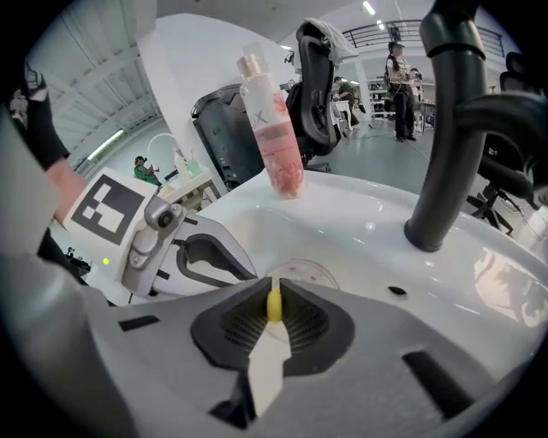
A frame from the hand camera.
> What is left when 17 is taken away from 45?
Taking 17 away from 45 leaves 28.
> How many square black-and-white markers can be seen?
There is one square black-and-white marker.
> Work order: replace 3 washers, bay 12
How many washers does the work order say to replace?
3 washers
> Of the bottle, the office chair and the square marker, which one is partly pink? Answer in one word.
Bottle
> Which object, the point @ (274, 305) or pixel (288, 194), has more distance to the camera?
pixel (288, 194)
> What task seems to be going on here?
Working at a sink with a gripper
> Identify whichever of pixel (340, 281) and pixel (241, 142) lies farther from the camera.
pixel (241, 142)
